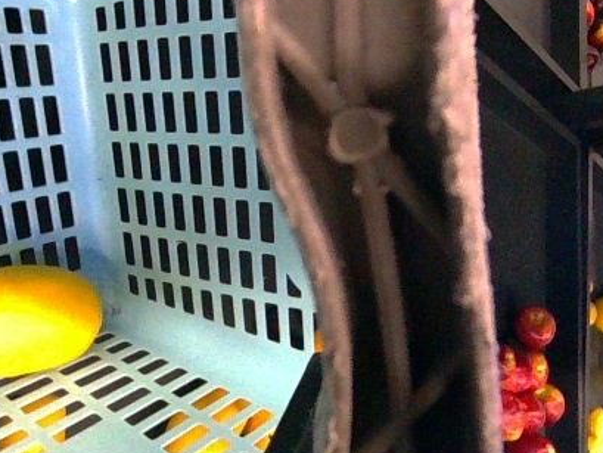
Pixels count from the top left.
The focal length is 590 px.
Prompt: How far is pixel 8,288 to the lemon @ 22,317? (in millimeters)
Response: 16

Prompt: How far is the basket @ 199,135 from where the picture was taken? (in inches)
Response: 11.2

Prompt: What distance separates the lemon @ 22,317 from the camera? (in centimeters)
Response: 28.0

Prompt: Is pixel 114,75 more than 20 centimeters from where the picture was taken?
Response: Yes.

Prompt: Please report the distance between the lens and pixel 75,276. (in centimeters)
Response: 30.7

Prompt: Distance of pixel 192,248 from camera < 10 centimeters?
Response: No.

